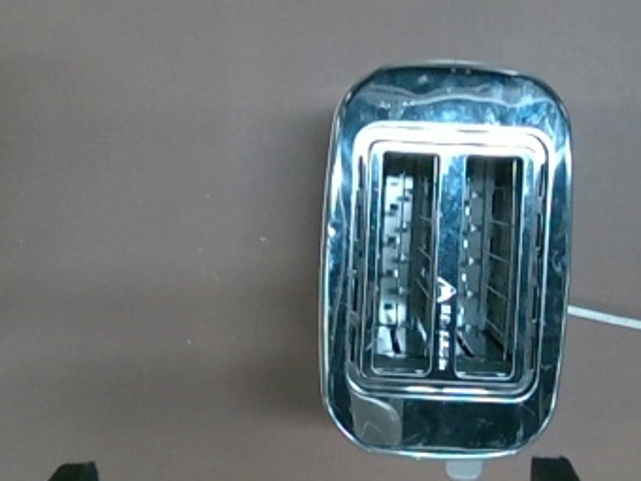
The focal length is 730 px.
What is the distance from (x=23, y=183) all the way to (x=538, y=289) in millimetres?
446

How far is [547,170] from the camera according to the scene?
44.6 cm

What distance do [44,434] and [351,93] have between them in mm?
426

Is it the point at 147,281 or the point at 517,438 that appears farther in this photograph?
the point at 147,281

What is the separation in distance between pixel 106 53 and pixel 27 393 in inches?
12.01

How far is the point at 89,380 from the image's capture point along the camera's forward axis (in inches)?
25.89

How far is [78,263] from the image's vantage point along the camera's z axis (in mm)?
650

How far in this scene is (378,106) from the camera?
0.446 meters

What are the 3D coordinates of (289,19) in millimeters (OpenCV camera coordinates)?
(-26, -191, 625)

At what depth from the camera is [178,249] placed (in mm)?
645

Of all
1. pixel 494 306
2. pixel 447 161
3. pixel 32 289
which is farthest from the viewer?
pixel 32 289

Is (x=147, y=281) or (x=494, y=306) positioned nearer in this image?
(x=494, y=306)

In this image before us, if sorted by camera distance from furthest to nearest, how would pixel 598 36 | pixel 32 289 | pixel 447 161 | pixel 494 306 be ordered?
pixel 32 289
pixel 598 36
pixel 494 306
pixel 447 161

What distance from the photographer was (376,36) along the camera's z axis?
62.2cm

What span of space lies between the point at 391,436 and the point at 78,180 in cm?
35.8

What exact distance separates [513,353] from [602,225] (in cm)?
21.6

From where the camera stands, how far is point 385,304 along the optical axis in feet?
1.758

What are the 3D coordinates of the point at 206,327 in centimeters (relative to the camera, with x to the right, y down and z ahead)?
(-9.8, 7.5, 64.9)

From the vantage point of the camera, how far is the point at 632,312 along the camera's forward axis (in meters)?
0.626

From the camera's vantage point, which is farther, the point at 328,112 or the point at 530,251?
the point at 328,112

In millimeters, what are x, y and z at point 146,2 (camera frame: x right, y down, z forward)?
(-150, -206, 631)

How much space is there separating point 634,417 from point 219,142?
43.6 cm

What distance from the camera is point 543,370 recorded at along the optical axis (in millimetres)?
457
